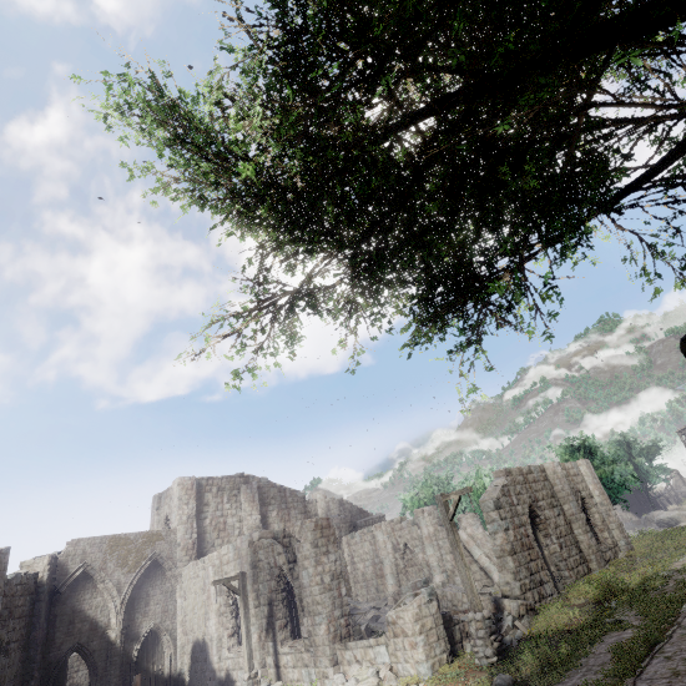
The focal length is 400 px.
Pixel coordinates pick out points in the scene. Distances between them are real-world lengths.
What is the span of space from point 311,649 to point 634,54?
64.4ft

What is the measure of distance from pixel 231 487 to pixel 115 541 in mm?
8753

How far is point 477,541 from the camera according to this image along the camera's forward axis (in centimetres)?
2626

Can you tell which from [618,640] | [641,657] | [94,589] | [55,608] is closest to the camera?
[641,657]

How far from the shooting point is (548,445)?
111 ft

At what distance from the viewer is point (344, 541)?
117ft

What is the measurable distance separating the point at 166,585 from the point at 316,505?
22.6m

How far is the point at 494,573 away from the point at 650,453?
5867 cm

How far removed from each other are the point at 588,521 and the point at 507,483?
855 cm

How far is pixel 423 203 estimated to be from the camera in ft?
12.1

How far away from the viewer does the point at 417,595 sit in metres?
13.9

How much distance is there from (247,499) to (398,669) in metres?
21.6

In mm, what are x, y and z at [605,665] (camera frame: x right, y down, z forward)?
(6013, 7371, 9116)

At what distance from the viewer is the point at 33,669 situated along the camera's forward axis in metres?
20.0

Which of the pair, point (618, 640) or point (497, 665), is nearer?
point (618, 640)

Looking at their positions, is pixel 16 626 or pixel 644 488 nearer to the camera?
pixel 16 626

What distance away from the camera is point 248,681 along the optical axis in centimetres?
1600

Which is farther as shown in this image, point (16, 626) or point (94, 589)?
point (94, 589)

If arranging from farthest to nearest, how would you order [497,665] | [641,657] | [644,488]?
1. [644,488]
2. [497,665]
3. [641,657]

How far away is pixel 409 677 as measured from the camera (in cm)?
1207

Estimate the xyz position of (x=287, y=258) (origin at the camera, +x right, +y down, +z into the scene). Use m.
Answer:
(-0.68, -1.04, 4.90)

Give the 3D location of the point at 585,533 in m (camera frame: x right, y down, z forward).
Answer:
(13.44, 10.51, 21.98)

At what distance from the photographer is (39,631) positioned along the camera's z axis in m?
20.8
